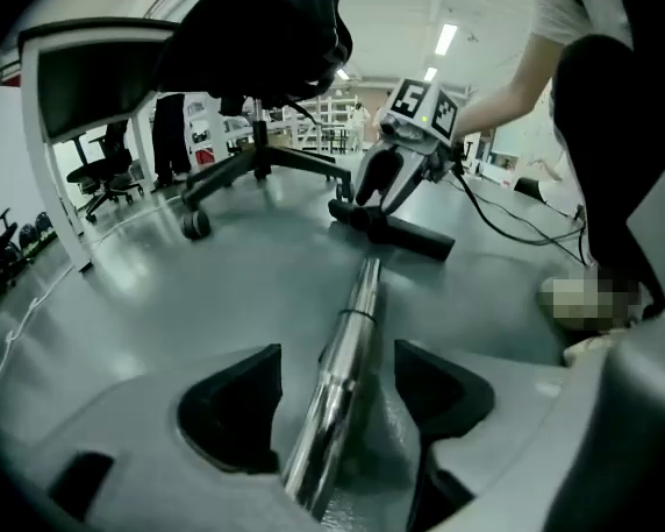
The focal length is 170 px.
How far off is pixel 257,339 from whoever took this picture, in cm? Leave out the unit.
18.6
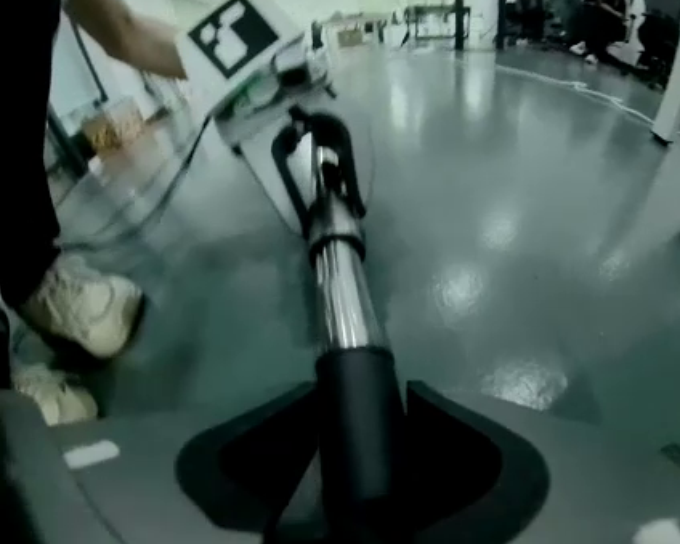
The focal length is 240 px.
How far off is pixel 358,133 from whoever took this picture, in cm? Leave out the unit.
19.0
